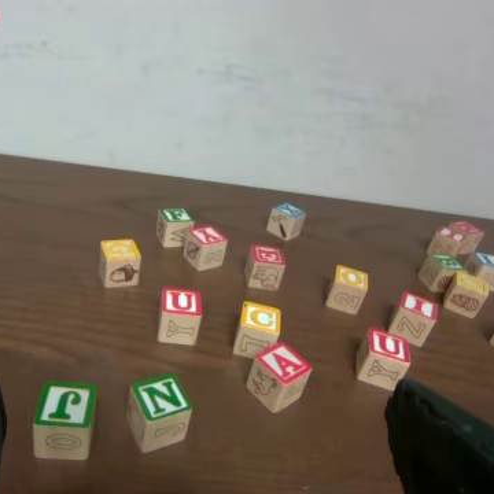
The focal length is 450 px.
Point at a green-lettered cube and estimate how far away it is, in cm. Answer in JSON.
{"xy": [66, 409], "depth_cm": 24.6}
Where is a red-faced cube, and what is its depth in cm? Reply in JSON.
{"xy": [181, 301], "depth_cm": 34.3}
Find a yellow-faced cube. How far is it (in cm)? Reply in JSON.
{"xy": [121, 254], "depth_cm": 38.3}
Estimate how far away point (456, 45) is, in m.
0.552
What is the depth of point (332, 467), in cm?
27.5
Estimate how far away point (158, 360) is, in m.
0.329
